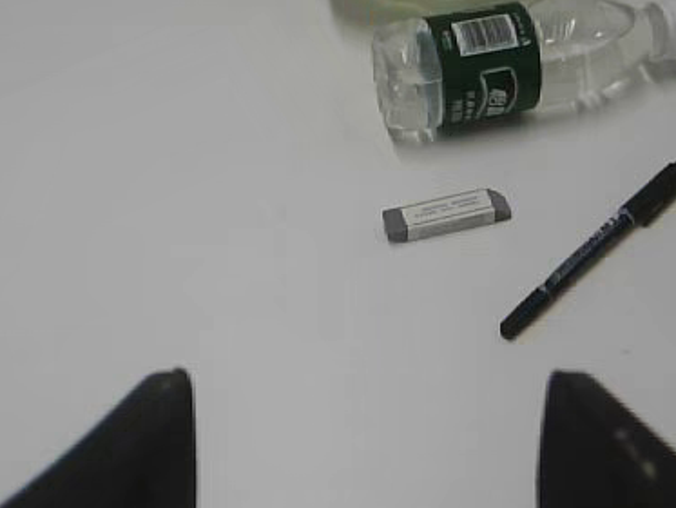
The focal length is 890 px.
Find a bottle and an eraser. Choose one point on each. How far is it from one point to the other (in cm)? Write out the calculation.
Bottle: pixel (559, 51), depth ≈ 47.1 cm
Eraser: pixel (472, 209), depth ≈ 44.3 cm
Offset in the image plane ≈ 9.6 cm
Depth offset = 47.1 - 44.3 = 2.8 cm
Total distance = sqrt(offset in the image plane^2 + depth offset^2) = sqrt(9.6^2 + 2.8^2) = 10.0 cm
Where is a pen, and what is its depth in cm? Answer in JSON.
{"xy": [667, 182], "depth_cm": 44.7}
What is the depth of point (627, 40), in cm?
48.0
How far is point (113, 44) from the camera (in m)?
0.556
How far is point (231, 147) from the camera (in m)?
0.491
